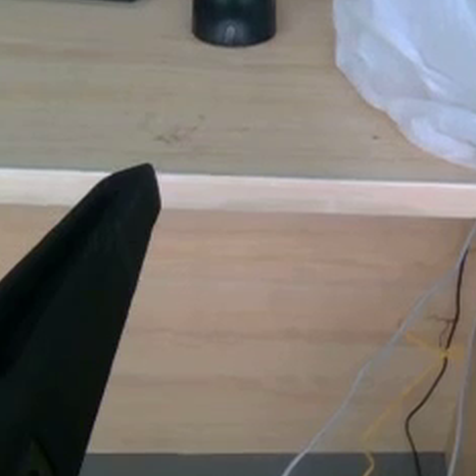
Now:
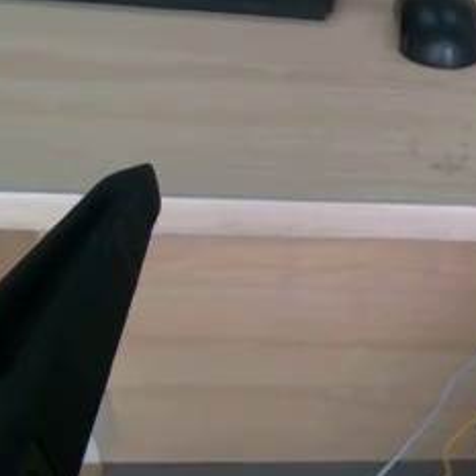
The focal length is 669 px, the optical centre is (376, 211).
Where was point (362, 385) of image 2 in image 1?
[287, 375]
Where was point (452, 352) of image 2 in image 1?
[373, 343]
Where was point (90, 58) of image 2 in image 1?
out of view
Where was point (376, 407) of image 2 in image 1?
[303, 398]
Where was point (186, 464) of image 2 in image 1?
[118, 454]
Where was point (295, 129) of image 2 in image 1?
[33, 101]
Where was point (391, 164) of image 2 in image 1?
[110, 134]
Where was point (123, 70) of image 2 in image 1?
out of view
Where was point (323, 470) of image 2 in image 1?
[253, 461]
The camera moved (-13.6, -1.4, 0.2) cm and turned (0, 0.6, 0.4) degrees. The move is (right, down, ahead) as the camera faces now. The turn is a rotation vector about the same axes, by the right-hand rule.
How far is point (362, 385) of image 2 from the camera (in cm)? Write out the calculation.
In image 1: (287, 375)
Lens distortion: small
Corrected for the turn = (287, 375) rotated by (0, -0.6, -0.4) degrees = (281, 376)
Shift in x = 281 - 362 = -81 px
Pixels from centre = 281 - 376 = -95 px
Depth = (focal length * move right - pixels from centre * move ahead) / shift = (669 * (-13.6) - (-95) * 0.2) / (-81) = (-9098.4 - (-19)) / (-81) = -9079.4 / (-81) = 112.1 cm
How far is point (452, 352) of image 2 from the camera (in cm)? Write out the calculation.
In image 1: (373, 343)
Lens distortion: small
Corrected for the turn = (373, 343) rotated by (0, -0.6, -0.4) degrees = (367, 343)
Shift in x = 367 - 452 = -85 px
Pixels from centre = 367 - 376 = -9 px
Depth = (focal length * move right - pixels from centre * move ahead) / shift = (669 * (-13.6) - (-9) * 0.2) / (-85) = (-9098.4 - (-1.8)) / (-85) = -9096.6 / (-85) = 107.0 cm
